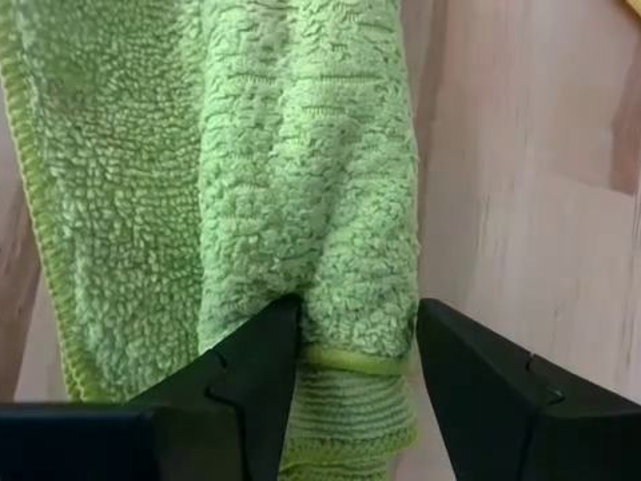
### Estimate the true distance between the spot at pixel (279, 408) and the spot at pixel (473, 450).
approx 3.6 cm

### Who is nearer to the camera, the spot at pixel (501, 421) or the spot at pixel (71, 74)?
That would be the spot at pixel (501, 421).

### which of the spot at pixel (164, 191) and the spot at pixel (226, 369) does the camera see from farther away
The spot at pixel (164, 191) is further.

### Which one's nearer, the spot at pixel (188, 404) or the spot at pixel (279, 408)?
The spot at pixel (188, 404) is in front.

